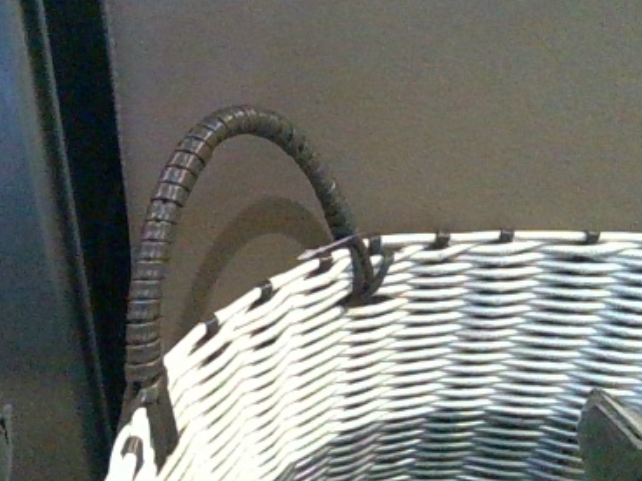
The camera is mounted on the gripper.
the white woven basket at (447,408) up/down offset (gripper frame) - 0.205 meters down
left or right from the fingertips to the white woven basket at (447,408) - Right
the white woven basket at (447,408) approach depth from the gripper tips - 0.226 meters
